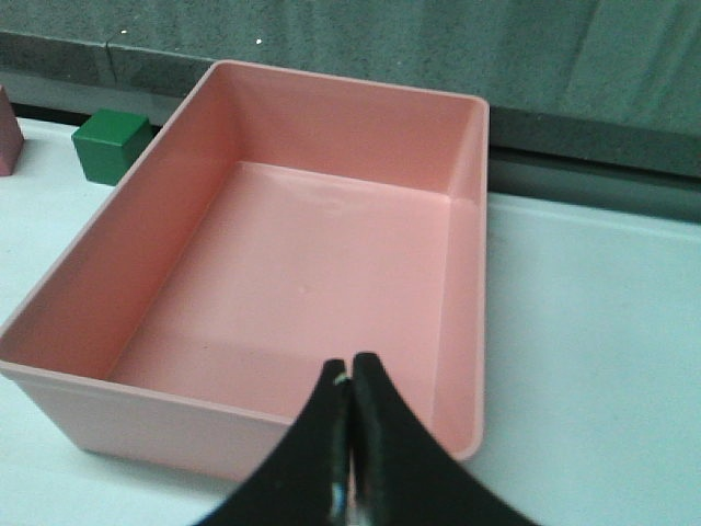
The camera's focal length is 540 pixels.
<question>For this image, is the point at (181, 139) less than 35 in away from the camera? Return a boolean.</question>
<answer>true</answer>
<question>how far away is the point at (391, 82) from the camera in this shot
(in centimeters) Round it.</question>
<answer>Roughly 48 cm.</answer>
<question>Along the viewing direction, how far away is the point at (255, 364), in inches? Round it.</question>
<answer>I'd estimate 15 in.</answer>
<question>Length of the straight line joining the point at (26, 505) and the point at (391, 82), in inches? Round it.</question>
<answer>About 16 in apart.</answer>
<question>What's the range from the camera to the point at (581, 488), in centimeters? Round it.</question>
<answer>Close to 34 cm.</answer>
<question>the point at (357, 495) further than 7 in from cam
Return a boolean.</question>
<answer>false</answer>
